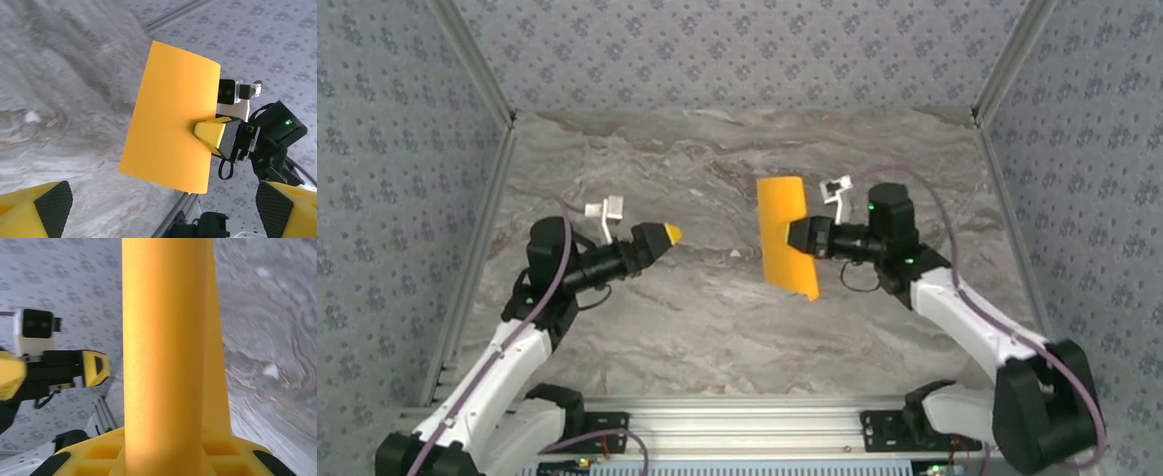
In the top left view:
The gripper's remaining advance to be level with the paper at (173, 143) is 15.2 cm.
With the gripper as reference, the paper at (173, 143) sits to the right.
